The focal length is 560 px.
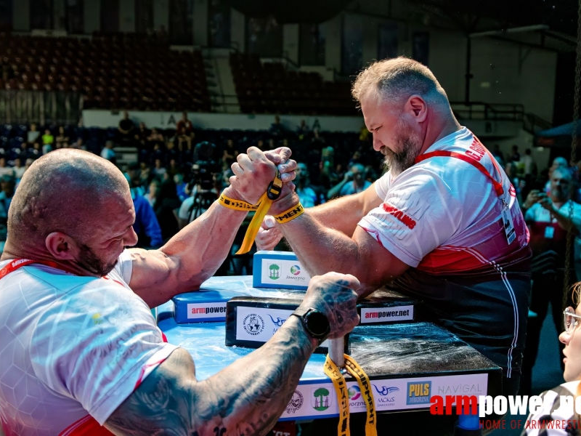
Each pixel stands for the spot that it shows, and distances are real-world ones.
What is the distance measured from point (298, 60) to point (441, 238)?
1557cm

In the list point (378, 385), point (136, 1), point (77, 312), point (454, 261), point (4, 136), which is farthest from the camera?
point (136, 1)

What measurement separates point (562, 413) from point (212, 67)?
52.1ft

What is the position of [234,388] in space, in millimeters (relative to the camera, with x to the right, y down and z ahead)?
(-99, 299, 991)

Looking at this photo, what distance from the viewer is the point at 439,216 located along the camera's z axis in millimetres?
1698

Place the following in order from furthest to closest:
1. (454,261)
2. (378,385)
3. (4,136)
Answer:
(4,136), (454,261), (378,385)

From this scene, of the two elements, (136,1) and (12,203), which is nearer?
(12,203)

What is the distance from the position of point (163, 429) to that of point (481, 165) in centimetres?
130

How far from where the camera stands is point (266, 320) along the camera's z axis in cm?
136

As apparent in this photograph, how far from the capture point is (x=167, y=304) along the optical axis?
178 centimetres

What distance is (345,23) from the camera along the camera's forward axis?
16152mm

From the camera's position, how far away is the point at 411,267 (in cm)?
177

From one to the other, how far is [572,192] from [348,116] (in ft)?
32.0

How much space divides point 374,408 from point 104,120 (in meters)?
13.0

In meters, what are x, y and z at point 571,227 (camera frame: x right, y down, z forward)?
(2.22, 0.07, 4.47)

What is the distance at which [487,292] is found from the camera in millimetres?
1701

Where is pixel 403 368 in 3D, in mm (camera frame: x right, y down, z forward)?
(247, 328, 1234)

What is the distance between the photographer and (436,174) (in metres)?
1.75

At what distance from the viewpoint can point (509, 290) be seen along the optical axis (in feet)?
5.70

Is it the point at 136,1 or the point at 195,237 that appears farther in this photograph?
the point at 136,1

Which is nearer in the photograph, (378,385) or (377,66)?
(378,385)

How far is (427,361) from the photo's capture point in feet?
4.20

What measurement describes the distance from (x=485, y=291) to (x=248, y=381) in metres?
0.96
